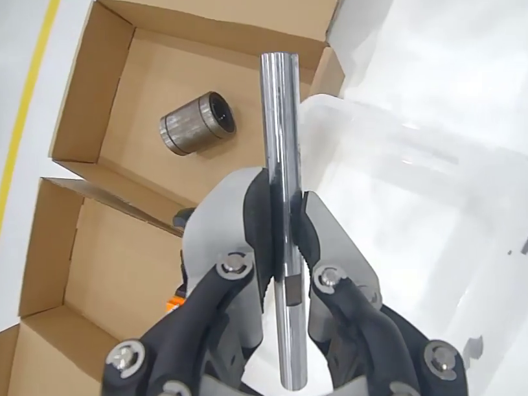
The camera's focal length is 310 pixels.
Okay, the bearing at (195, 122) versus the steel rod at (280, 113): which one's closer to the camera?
The steel rod
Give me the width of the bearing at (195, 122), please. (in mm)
About 52 millimetres
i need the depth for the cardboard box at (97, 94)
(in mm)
About 410 millimetres
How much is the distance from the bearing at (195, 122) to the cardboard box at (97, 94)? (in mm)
About 189 millimetres
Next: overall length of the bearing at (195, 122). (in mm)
About 85 millimetres
